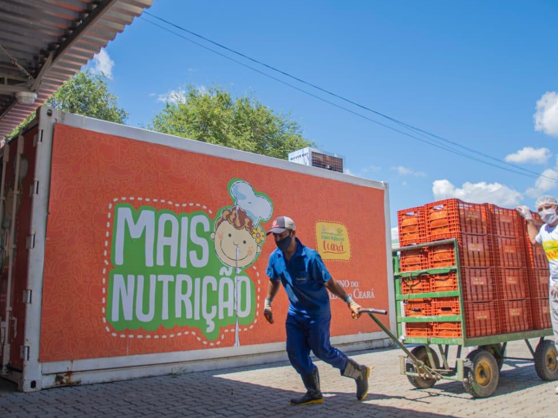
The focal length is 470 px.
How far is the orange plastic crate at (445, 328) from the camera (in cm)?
549.6
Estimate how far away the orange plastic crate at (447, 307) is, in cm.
558.2
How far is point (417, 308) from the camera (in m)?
5.926
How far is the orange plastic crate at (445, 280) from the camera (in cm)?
563.3
